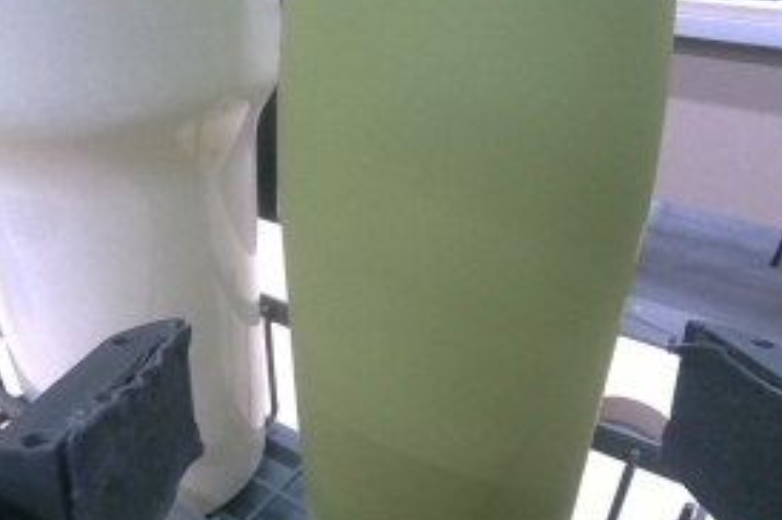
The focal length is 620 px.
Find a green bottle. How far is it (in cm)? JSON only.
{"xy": [472, 90], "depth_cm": 8.7}
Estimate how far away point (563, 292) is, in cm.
10.1
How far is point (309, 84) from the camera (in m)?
0.10
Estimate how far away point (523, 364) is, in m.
0.11
